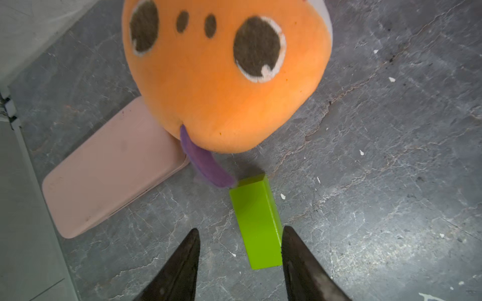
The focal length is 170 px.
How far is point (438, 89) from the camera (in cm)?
12.5
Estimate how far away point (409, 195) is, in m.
0.130
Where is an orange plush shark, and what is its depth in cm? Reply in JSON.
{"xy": [224, 77], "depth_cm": 7.3}
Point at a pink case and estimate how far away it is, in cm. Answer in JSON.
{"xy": [112, 167], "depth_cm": 15.3}
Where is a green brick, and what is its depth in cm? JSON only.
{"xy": [253, 224], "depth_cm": 12.6}
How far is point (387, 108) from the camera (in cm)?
13.2
